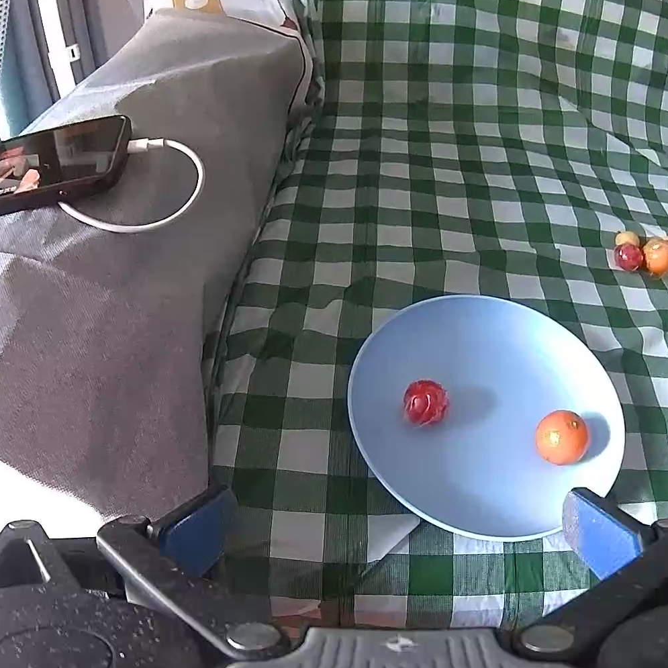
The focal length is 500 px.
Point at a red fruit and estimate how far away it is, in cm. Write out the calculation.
Position in the image: (426, 403)
Edge pixels: (403, 403), (448, 403)
Apparent size = 448 - 403 = 45 px
Physical size ≈ 3.0 cm
Depth = focal length × physical size / apparent size = 500 × 3.0 / 45 = 33.3 cm
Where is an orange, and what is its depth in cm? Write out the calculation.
Position in the image: (562, 436)
Edge pixels: (562, 409), (562, 465)
Apparent size = 465 - 409 = 56 px
Physical size ≈ 3.7 cm
Depth = focal length × physical size / apparent size = 500 × 3.7 / 56 = 33.0 cm
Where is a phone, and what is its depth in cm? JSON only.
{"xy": [20, 175], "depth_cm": 21.2}
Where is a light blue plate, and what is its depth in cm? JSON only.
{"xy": [472, 338], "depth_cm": 38.4}
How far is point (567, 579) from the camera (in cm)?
29.2
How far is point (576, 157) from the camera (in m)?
0.588
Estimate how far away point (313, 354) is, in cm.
36.5
